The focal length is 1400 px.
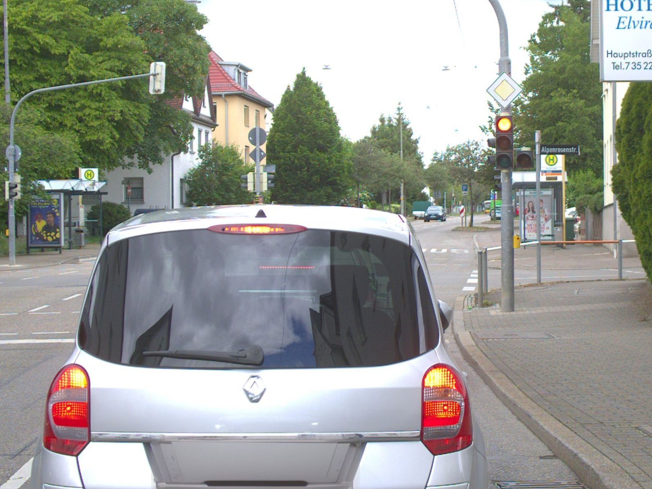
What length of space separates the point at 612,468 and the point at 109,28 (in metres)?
58.4

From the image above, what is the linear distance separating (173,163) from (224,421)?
245 ft

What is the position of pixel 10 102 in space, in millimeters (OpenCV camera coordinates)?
(-11876, -5320, 52894)

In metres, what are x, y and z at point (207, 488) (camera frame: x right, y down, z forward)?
(-0.39, 0.80, 4.67)

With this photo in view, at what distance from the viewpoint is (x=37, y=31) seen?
215 ft

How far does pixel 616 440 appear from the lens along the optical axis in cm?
902

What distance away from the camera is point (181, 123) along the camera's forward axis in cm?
7448

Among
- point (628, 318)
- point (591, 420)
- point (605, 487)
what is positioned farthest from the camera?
point (628, 318)

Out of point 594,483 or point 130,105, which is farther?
point 130,105

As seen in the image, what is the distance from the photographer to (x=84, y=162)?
61.2 meters

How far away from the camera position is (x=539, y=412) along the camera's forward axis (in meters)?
10.5

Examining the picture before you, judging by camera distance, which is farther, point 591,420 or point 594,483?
point 591,420

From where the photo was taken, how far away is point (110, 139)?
6415cm

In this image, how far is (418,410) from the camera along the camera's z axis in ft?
15.7

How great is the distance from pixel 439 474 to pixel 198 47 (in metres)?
65.2

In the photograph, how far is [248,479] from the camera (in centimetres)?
485

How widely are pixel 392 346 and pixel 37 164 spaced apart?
154ft

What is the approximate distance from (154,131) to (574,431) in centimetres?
5782

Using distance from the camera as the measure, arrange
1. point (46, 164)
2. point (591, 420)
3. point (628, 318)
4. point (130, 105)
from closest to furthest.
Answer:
1. point (591, 420)
2. point (628, 318)
3. point (46, 164)
4. point (130, 105)

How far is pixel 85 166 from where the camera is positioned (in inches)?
2407

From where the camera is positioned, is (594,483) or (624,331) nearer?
(594,483)

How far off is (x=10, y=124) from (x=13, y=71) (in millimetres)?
12189

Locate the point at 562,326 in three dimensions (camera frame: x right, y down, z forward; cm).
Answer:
(315, 108, 1875)
